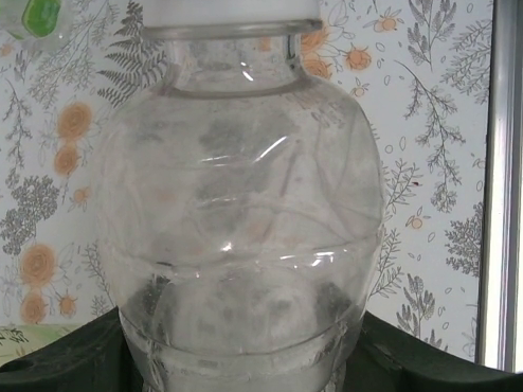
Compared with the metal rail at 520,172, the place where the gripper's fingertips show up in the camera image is lower.
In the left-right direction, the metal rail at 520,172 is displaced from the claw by 199 mm to the right.
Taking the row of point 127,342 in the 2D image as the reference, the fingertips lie above it.
